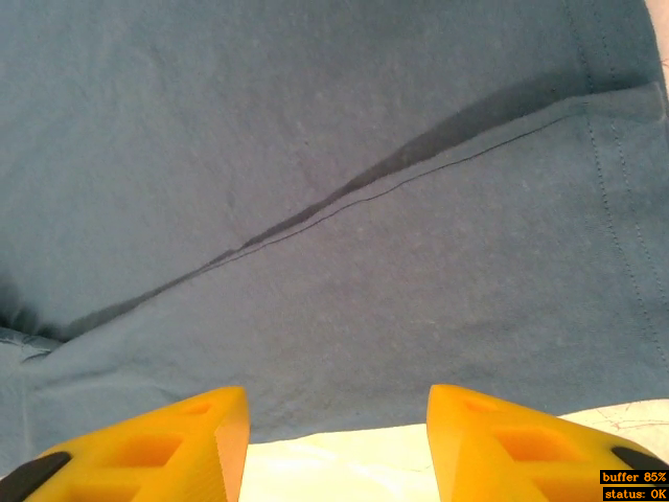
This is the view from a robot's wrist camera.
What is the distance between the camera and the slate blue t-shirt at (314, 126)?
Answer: 7.1 inches.
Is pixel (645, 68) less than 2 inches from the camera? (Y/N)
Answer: N.
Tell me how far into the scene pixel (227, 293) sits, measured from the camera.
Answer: 9.3 inches.
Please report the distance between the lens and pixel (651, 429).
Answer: 6.5 inches.
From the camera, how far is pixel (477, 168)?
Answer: 6.2 inches.
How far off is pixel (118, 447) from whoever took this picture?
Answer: 2.7 inches.
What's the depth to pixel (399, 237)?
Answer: 7.1 inches.
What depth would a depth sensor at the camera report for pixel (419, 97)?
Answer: 6.2 inches.
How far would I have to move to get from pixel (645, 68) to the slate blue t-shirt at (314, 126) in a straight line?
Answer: 4.6 inches.
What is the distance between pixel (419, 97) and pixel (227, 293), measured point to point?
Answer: 5.8 inches.
